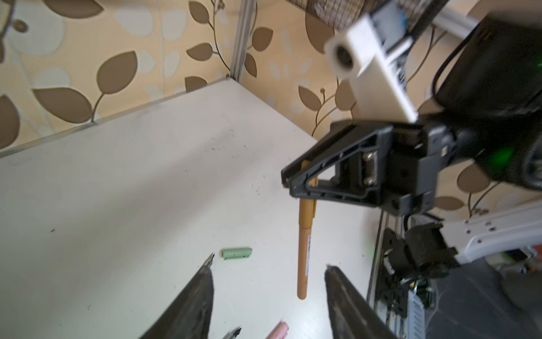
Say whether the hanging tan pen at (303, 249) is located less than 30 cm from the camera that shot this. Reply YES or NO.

YES.

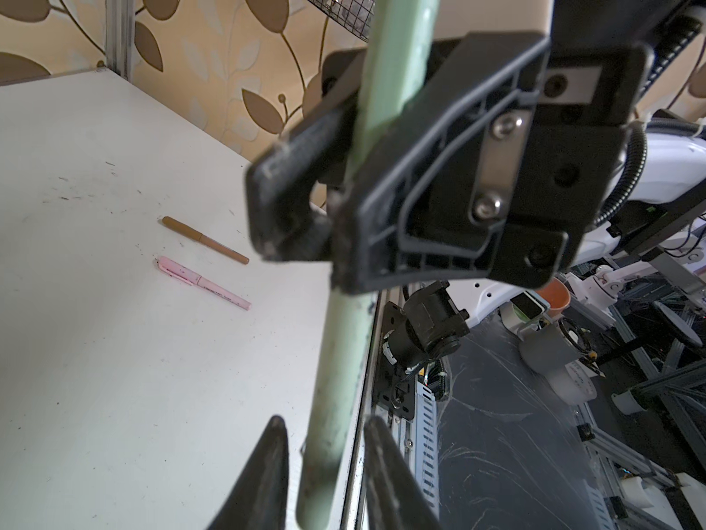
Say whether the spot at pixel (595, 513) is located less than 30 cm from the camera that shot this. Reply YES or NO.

NO.

